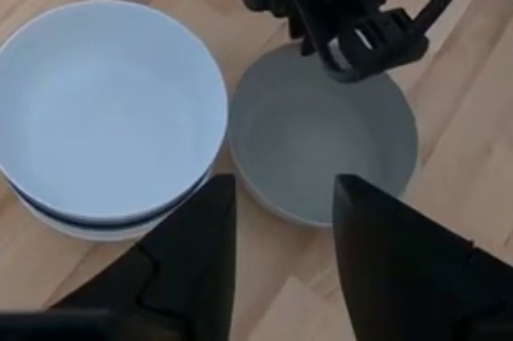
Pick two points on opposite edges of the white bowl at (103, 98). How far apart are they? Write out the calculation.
Real span: about 15.1 cm
Edge pixels: (35, 200), (172, 17)
Apparent span = sqrt((172 - 35)^2 + (200 - 17)^2) = 229 px
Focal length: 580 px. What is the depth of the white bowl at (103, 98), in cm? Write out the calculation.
Distance from the camera = focal length * real span / apparent span = 580 * 15.1 / 229 = 38.2 cm
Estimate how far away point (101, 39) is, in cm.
40.4
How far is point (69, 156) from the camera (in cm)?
37.6
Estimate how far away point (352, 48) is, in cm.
38.4
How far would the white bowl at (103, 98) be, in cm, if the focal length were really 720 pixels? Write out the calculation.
Distance from the camera = focal length * real span / apparent span = 720 * 15.1 / 229 = 47.5 cm
